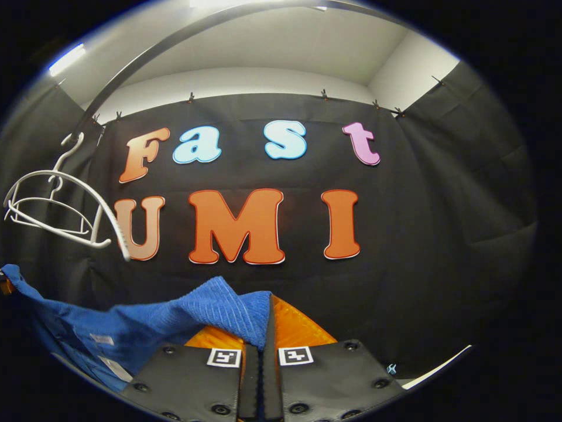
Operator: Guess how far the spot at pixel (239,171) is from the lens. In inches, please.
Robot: ~29.0 in
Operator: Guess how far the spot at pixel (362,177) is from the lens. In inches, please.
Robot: ~30.6 in
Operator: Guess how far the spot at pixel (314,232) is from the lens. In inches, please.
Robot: ~27.7 in
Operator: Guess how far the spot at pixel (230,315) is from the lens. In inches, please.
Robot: ~3.3 in
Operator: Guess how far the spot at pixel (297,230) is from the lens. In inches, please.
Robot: ~27.6 in
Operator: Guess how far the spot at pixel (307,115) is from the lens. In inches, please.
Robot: ~32.9 in
